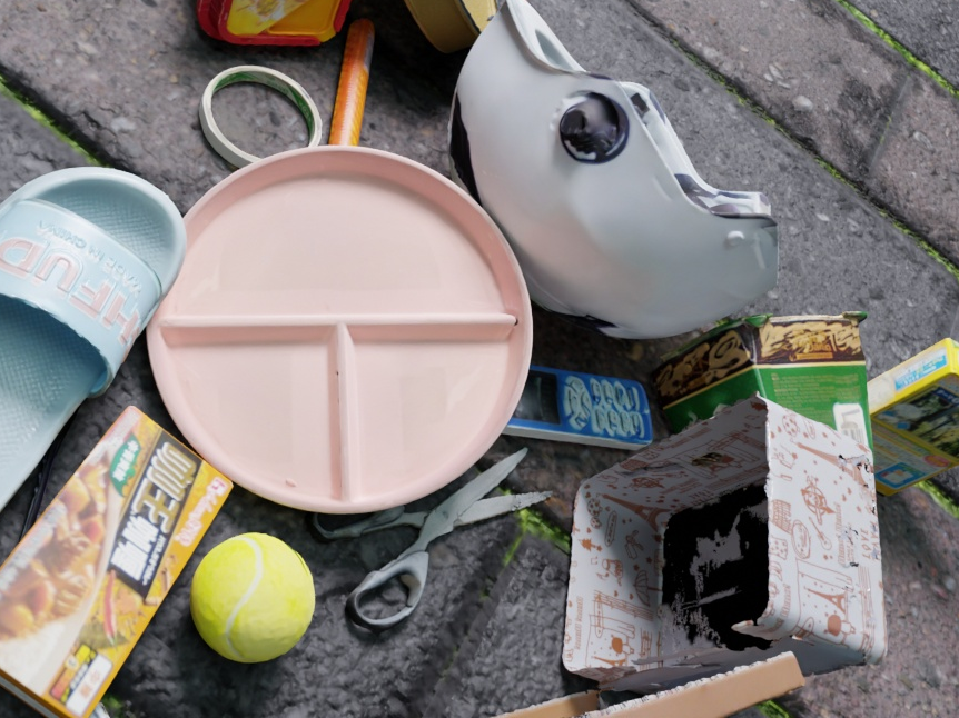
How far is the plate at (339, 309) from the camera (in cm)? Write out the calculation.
Edge pixels: (145, 333), (533, 333)
True size parallel to the image plane ≈ 23.4 cm
Size in pixels = 533 − 145 = 388 px
Focal length ≈ 1020 px
Distance = focal length × true size / size in pixels = 1020 × 23.4 / 388 = 61.5 cm
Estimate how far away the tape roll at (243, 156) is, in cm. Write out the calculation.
Edge pixels: (199, 118), (322, 118)
True size parallel to the image plane ≈ 8.6 cm
Size in pixels = 322 − 199 = 123 px
Distance = focal length × true size / size in pixels = 1020 × 8.6 / 123 = 71.3 cm
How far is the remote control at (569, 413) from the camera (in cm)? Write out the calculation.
Edge pixels: (509, 419), (653, 438)
True size parallel to the image plane ≈ 9.8 cm
Size in pixels = √((653 − 509)² + (438 − 419)²) = 145 px
Distance = focal length × true size / size in pixels = 1020 × 9.8 / 145 = 68.9 cm
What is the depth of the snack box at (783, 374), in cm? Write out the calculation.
Edge pixels: (650, 384), (867, 377)
True size parallel to the image plane ≈ 14.9 cm
Size in pixels = √((867 − 650)² + (384 − 377)²) = 217 px
Distance = focal length × true size / size in pixels = 1020 × 14.9 / 217 = 70.0 cm
